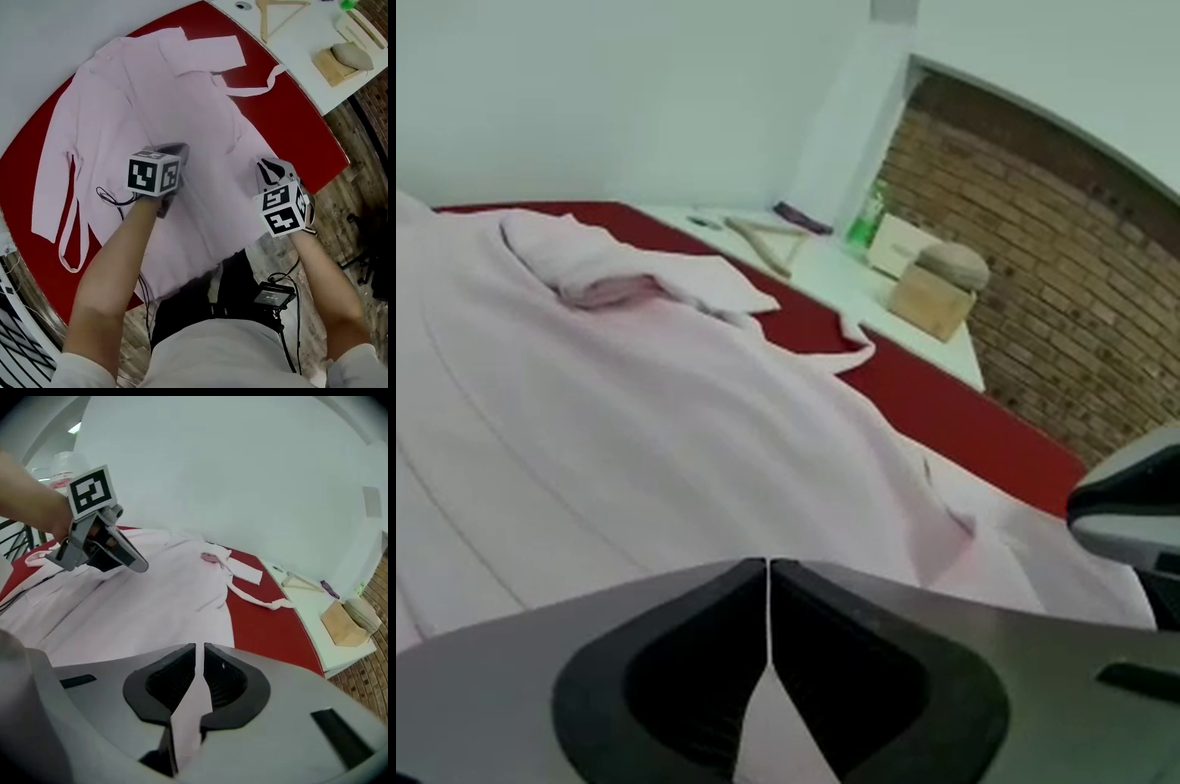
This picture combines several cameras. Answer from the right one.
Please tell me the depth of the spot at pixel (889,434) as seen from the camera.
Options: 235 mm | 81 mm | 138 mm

235 mm

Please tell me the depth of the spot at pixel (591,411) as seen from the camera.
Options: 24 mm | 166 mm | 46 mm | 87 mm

166 mm

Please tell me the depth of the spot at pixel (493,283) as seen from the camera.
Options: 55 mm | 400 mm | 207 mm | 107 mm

207 mm

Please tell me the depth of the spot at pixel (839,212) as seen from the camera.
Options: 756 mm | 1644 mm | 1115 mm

1115 mm

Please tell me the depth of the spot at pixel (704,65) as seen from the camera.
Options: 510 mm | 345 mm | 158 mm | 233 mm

510 mm

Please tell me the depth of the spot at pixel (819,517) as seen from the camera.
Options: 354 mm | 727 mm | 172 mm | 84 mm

172 mm

